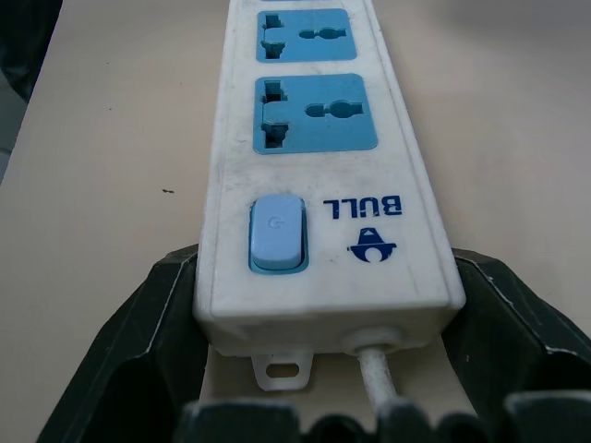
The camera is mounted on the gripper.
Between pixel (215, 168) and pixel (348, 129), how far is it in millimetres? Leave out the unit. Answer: 36
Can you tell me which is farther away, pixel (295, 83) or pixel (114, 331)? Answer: pixel (295, 83)
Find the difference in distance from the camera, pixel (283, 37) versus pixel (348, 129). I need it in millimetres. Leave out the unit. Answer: 24
